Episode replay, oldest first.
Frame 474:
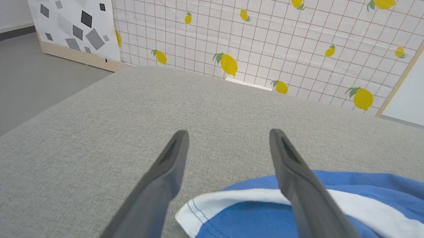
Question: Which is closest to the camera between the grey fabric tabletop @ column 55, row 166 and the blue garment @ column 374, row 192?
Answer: The blue garment is closest.

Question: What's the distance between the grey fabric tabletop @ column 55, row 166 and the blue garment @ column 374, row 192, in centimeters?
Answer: I'd say 32 centimetres.

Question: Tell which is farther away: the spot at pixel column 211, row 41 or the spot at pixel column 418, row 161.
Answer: The spot at pixel column 211, row 41 is deeper.

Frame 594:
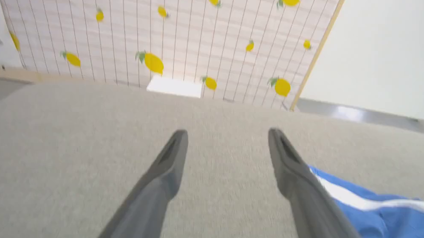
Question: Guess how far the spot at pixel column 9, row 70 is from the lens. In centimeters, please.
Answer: 92 centimetres.

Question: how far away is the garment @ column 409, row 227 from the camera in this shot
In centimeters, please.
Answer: That's 22 centimetres.

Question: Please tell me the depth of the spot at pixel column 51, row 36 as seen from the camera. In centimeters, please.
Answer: Around 83 centimetres.

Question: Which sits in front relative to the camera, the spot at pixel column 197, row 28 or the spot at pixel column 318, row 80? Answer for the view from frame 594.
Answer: The spot at pixel column 197, row 28.

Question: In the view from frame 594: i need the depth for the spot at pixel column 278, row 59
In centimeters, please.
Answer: The spot at pixel column 278, row 59 sits about 88 centimetres away.

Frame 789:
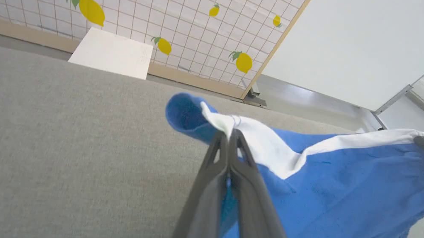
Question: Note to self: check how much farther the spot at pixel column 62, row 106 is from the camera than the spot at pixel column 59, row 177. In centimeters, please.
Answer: Depth difference is 6 centimetres.

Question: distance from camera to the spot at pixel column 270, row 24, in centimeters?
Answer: Close to 77 centimetres.

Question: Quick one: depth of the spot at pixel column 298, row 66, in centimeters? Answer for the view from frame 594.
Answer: I'd estimate 89 centimetres.

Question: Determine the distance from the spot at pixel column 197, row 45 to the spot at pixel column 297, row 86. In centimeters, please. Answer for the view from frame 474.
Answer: I'd say 47 centimetres.

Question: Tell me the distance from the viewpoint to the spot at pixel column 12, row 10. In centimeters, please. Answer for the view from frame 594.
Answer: The camera is 77 centimetres from the spot at pixel column 12, row 10.

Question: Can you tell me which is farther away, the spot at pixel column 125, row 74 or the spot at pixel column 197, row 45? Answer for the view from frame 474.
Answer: The spot at pixel column 197, row 45 is further.

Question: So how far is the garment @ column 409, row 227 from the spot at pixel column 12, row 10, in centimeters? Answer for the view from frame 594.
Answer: Best guess: 125 centimetres.

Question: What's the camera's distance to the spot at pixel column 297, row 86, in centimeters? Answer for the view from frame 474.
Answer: Its depth is about 89 centimetres.

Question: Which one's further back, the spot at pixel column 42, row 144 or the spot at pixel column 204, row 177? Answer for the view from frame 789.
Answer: I think the spot at pixel column 42, row 144.

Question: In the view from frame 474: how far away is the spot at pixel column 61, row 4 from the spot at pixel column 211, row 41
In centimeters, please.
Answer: Just about 78 centimetres.

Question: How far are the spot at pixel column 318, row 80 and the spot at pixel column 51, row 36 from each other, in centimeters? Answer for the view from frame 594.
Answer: The distance is about 126 centimetres.

